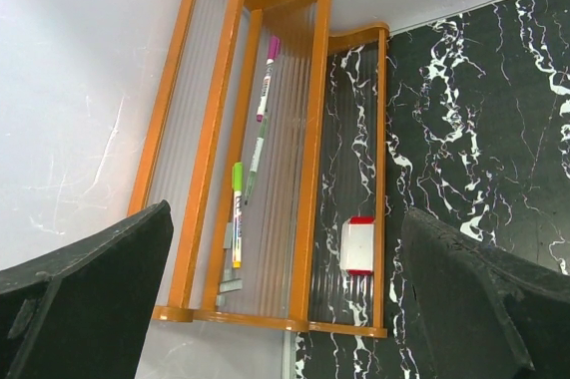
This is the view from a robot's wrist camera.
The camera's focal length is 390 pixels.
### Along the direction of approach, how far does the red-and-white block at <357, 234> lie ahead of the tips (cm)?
20.0 cm

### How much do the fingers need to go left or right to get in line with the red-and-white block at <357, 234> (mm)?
right by 97 mm

